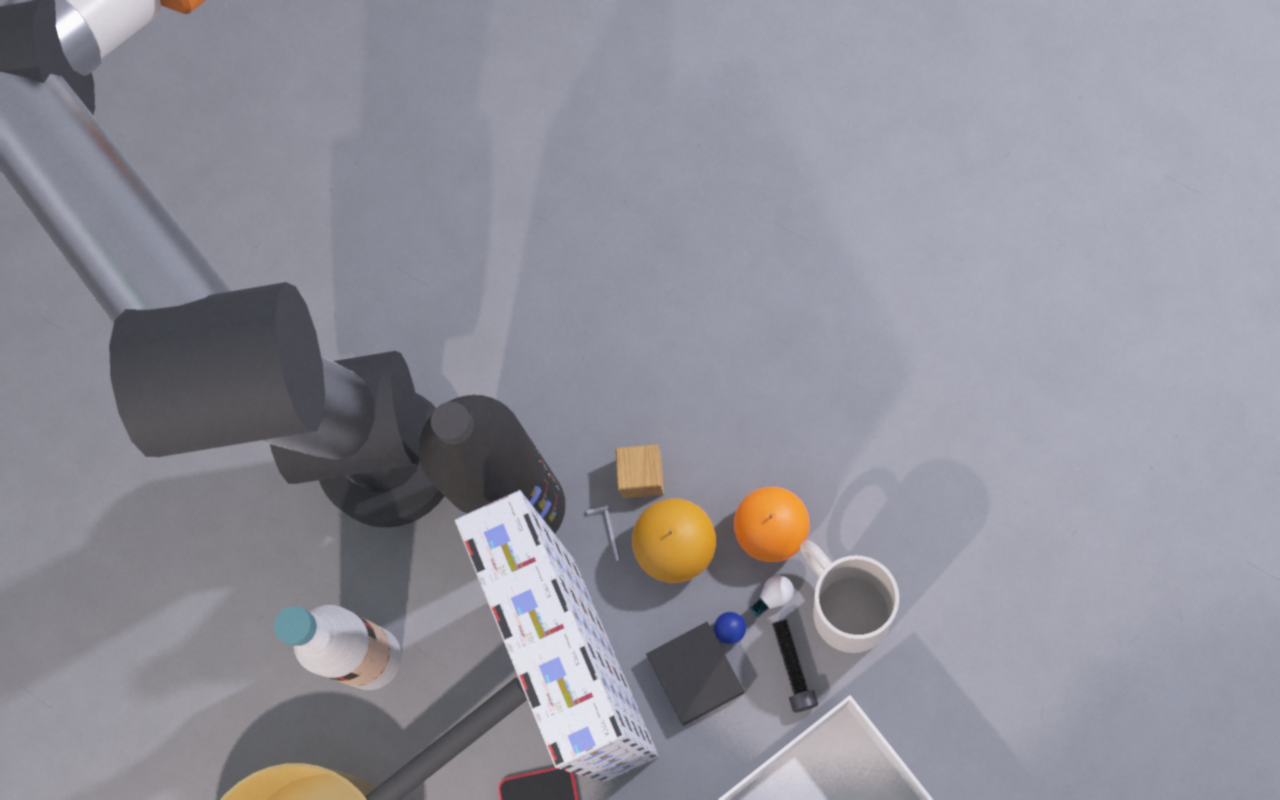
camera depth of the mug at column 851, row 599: 137 cm
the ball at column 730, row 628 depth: 135 cm
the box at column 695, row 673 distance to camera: 135 cm
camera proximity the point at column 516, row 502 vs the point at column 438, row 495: The point at column 516, row 502
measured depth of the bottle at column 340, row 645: 125 cm
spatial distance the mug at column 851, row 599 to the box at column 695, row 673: 16 cm
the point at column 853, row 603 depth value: 137 cm
